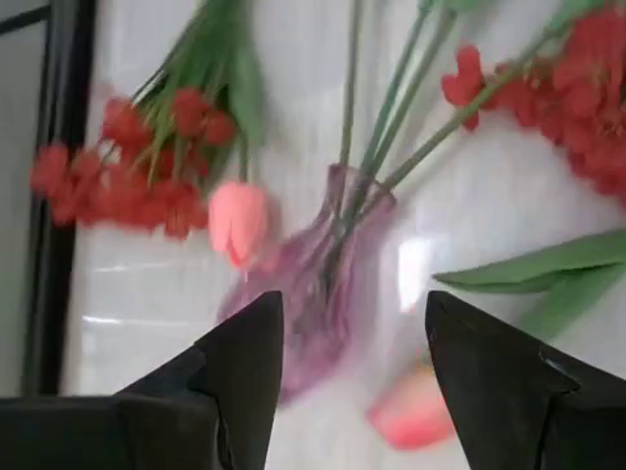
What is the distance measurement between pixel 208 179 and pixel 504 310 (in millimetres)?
169

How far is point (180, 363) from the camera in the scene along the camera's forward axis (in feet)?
0.222

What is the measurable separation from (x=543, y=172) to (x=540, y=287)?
53 millimetres

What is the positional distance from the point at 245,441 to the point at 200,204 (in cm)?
17.3

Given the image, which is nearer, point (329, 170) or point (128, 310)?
point (329, 170)

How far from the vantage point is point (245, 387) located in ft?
0.232

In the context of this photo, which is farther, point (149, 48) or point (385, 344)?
point (149, 48)

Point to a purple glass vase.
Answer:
(314, 294)

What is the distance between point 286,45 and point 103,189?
0.147m

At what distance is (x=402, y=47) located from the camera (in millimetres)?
226

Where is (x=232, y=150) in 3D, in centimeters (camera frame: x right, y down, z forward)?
(-4.7, -4.9, 24.9)

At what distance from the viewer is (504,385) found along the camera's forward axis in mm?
70

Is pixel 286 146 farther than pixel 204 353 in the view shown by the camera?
Yes

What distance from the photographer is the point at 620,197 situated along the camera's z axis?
0.177 metres

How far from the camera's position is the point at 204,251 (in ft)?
0.852

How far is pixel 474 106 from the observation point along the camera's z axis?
197 millimetres

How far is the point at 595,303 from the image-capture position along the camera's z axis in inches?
6.88

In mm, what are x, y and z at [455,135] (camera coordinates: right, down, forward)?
(71, -50, 209)
